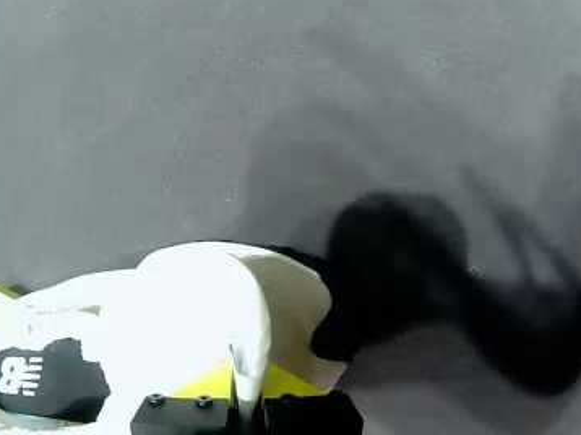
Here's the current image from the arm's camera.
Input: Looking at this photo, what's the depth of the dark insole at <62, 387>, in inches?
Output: Approximately 6.4 inches
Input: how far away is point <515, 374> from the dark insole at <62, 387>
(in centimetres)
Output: Approximately 27.6 centimetres
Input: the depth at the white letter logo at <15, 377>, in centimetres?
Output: Approximately 16.7 centimetres
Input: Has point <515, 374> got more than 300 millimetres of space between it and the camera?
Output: No
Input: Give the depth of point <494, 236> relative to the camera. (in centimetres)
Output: Approximately 15.9 centimetres
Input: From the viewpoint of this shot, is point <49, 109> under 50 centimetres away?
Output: Yes
